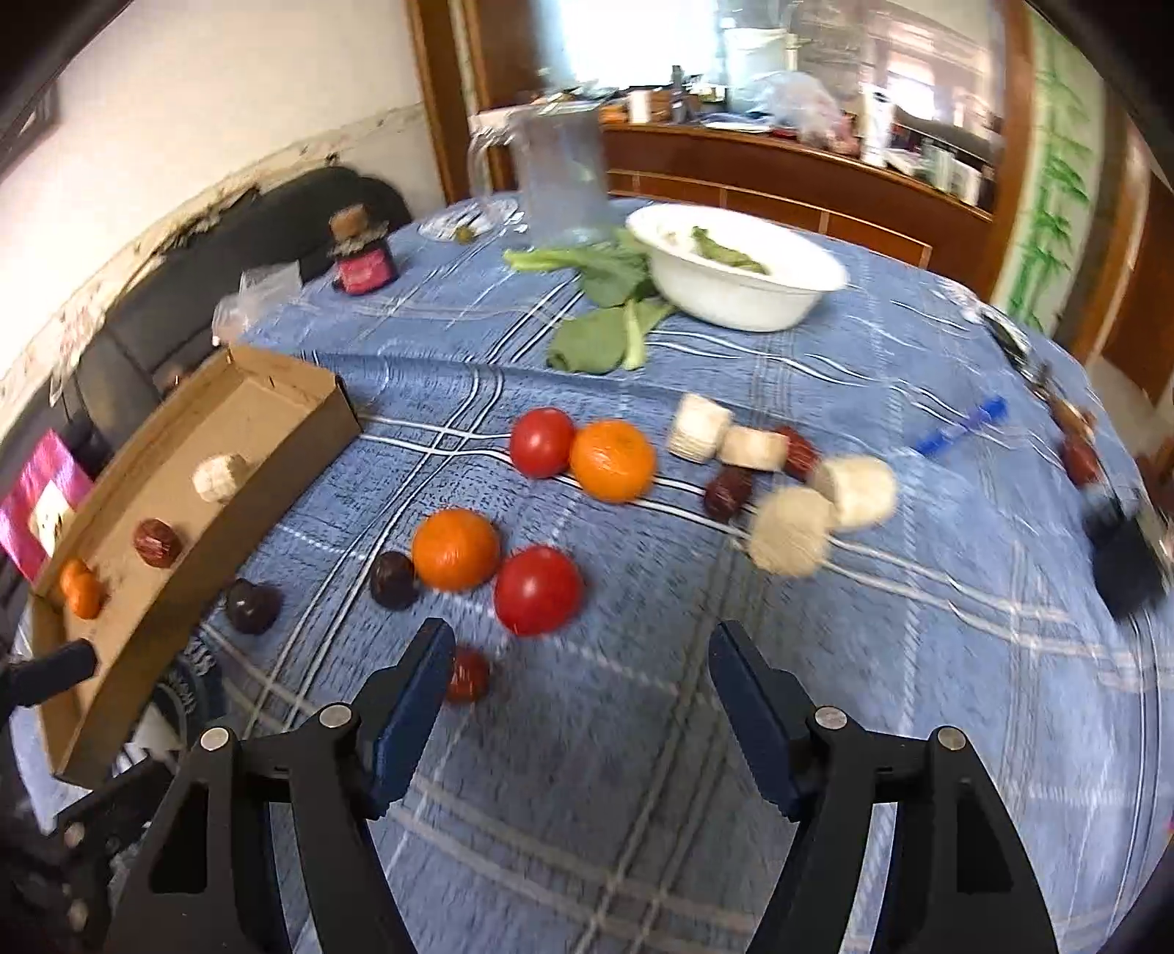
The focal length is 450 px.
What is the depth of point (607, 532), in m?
0.19
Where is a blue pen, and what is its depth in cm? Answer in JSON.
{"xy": [955, 435], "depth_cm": 20.1}
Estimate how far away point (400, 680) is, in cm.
8.3
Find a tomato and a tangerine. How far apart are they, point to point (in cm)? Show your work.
Tomato: pixel (540, 584), depth ≈ 14.7 cm
Tangerine: pixel (454, 544), depth ≈ 16.1 cm
Offset in the image plane ≈ 3.5 cm
Depth offset = 16.1 − 14.7 = 1.4 cm
Total distance = √(offset in the image plane² + depth offset²) = √(3.5² + 1.4²) = 3.8 cm
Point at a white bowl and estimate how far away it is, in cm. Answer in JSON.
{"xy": [715, 293], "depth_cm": 24.2}
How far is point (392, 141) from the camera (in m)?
1.06
